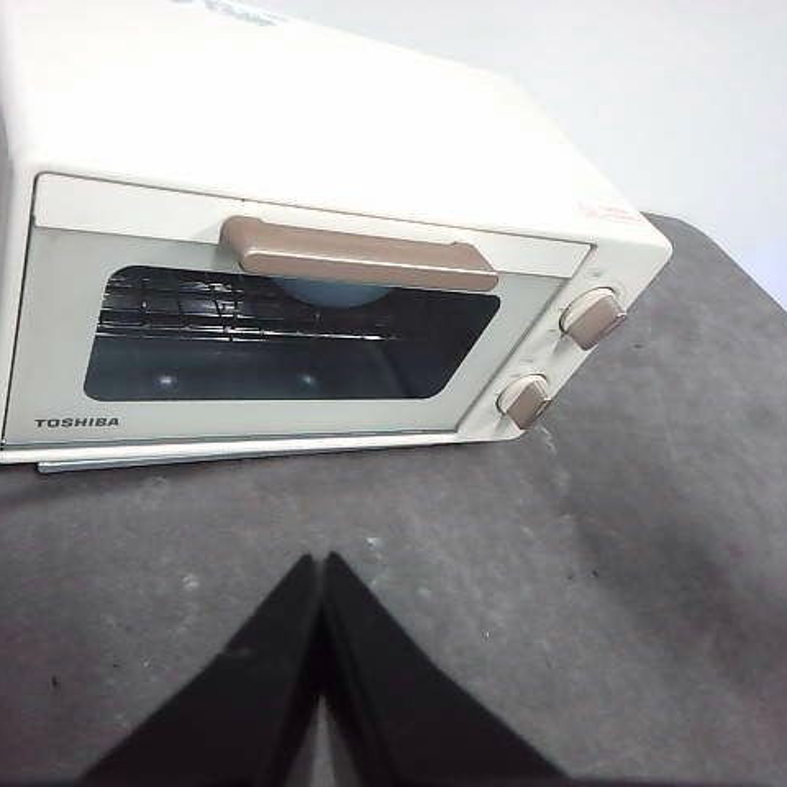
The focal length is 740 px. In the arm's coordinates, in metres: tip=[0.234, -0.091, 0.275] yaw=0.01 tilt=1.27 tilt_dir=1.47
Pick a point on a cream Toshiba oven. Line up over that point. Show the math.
Cream Toshiba oven: at (261, 233)
Where the gripper would land: below the picture
Offset right in the picture ≈ -0.012 m
Offset up in the picture ≈ 0.204 m
Picture right, in the arm's axes = (cos(yaw), sin(yaw)) = (cos(0.01), sin(0.01)) = (1.000, 0.010)
Picture up, in the arm's axes = (-sin(yaw), cos(yaw)) = (-0.010, 1.000)
Move = offset right × picture right + offset up × picture up = -0.012 × (1.000, 0.010) + 0.204 × (-0.010, 1.000) = (-0.014, 0.204) m
New position = tip + move = (0.234, -0.091) + (-0.014, 0.204) = (0.220, 0.113) m
Distance to move = √((-0.014)² + 0.204²) = 0.204 m
Lined up to begin with (within 0.02 m)? 0.204 ≥ 0.02, so no
